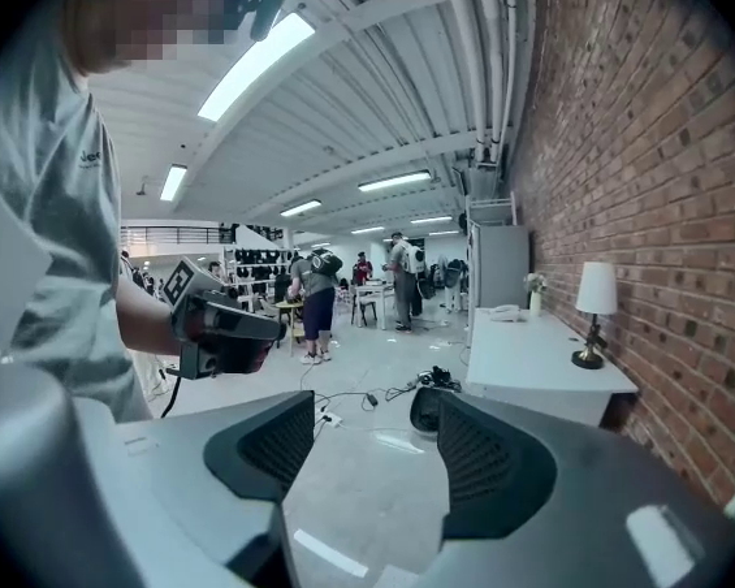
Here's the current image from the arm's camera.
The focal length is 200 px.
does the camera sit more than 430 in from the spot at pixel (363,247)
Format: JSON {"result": false}
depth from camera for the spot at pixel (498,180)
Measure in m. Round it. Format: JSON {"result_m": 2.59}
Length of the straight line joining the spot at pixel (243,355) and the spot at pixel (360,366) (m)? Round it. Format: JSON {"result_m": 2.13}
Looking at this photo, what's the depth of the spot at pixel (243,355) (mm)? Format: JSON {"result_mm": 228}
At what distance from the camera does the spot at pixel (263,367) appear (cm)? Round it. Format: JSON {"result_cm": 222}
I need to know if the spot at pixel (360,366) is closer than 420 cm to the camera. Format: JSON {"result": true}
